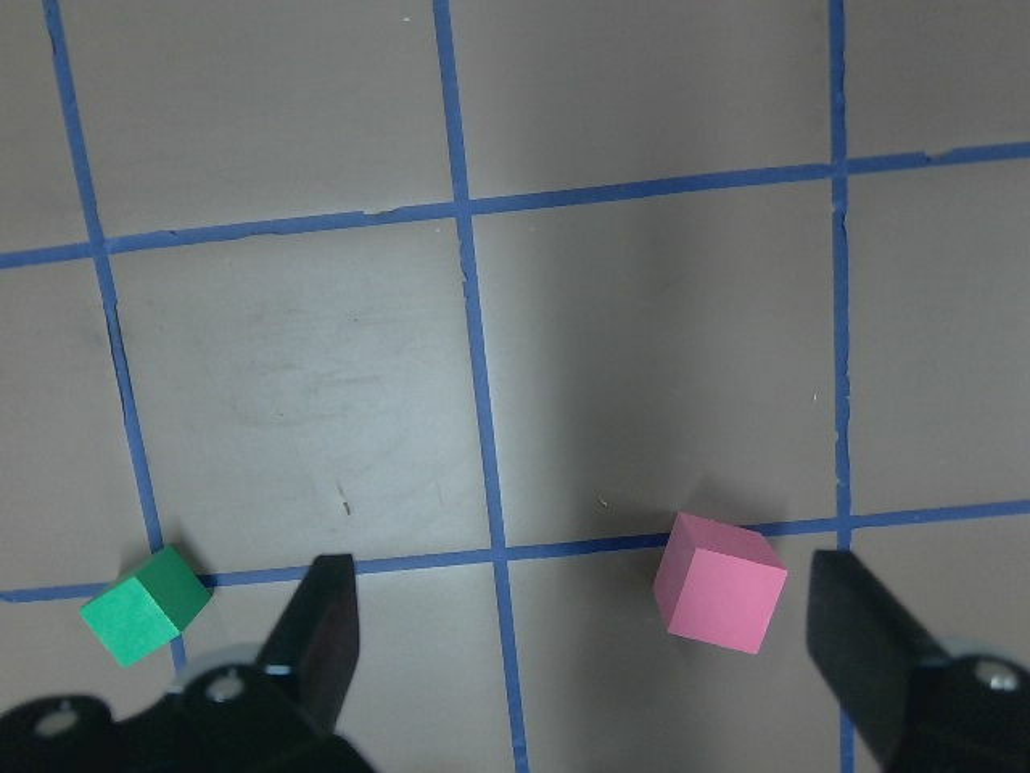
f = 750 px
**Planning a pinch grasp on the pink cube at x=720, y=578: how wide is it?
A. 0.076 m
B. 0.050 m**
A.

